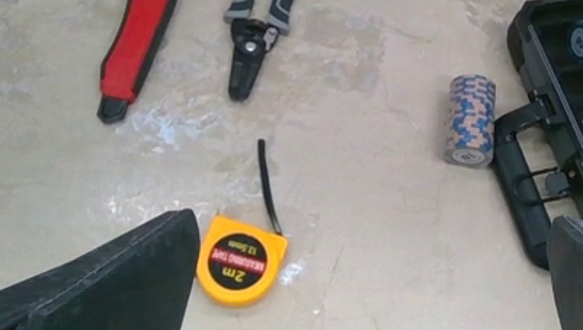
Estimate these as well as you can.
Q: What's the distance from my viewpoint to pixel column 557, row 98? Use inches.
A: 19.3
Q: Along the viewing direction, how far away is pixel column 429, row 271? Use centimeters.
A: 48.1
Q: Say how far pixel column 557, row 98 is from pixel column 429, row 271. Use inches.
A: 7.0
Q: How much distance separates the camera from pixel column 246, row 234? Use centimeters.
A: 46.3
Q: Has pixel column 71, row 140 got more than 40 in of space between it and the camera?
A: no
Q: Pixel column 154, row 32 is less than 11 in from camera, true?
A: no
